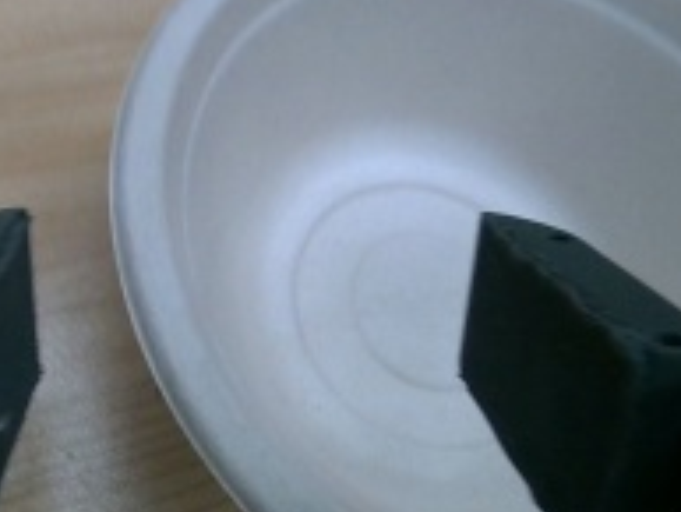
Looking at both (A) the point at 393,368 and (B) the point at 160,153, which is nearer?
(B) the point at 160,153

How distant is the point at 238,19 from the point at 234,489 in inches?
3.01

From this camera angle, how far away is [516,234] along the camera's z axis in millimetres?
101

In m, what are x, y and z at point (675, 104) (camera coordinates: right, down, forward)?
(0.064, -0.029, 0.163)

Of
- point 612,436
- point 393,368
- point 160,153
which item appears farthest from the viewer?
point 393,368

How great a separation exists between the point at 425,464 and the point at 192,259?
0.06 metres

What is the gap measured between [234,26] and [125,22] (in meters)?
0.05

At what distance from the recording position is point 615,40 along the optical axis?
163mm

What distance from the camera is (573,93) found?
0.551ft

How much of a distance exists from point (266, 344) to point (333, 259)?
0.02 metres

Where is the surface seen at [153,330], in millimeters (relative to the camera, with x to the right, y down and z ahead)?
(-24, 9, 95)

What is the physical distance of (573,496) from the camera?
8.6 centimetres

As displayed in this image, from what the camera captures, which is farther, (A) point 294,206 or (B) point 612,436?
(A) point 294,206

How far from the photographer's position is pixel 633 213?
17.0cm

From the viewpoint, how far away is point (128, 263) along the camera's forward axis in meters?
0.10

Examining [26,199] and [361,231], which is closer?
[26,199]

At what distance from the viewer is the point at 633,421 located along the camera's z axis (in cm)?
7.8

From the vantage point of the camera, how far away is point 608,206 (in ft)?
0.56

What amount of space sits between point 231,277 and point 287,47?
0.141 ft

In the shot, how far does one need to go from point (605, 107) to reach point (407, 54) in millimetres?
41

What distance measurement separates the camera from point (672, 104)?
163mm

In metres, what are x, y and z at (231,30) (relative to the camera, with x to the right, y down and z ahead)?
(-0.018, -0.037, 0.126)

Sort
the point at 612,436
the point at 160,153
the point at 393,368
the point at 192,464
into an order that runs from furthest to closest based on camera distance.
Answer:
the point at 393,368 → the point at 192,464 → the point at 160,153 → the point at 612,436
